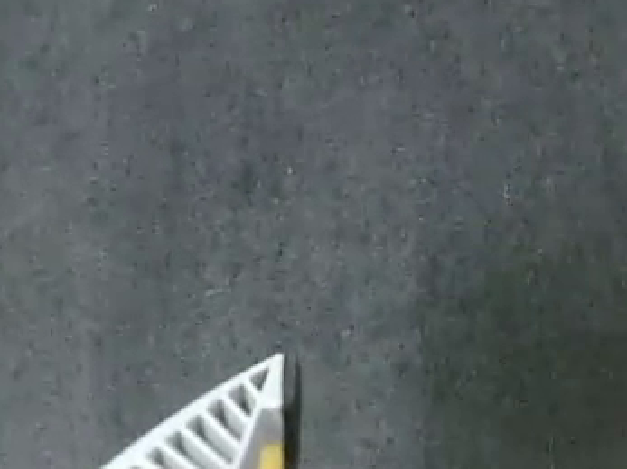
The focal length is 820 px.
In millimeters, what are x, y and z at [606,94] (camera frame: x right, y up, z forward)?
(61, 29, 170)

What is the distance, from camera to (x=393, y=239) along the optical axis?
0.568 feet

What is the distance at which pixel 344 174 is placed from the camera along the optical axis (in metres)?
0.177

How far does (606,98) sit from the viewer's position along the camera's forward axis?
170mm

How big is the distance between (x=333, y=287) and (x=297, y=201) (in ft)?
0.067

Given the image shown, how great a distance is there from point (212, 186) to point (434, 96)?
52mm

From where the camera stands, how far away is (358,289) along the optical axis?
17.3cm

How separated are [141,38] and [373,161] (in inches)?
2.36

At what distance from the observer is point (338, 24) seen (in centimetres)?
18.1

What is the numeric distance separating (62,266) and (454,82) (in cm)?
9.5

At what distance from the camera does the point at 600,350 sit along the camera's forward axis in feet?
0.537

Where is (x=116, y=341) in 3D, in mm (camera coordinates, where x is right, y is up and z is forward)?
(-43, -24, 181)

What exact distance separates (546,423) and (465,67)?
0.076 metres

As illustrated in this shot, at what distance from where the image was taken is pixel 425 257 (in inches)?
6.76

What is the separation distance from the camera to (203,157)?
0.182 m

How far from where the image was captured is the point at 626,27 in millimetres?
171

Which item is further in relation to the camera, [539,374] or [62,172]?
[62,172]

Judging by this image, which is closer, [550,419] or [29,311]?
[550,419]

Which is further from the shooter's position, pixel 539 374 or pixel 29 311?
pixel 29 311

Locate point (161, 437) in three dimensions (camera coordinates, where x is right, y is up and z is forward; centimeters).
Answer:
(-1.9, -2.6, 10.5)

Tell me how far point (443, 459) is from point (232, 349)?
50 millimetres
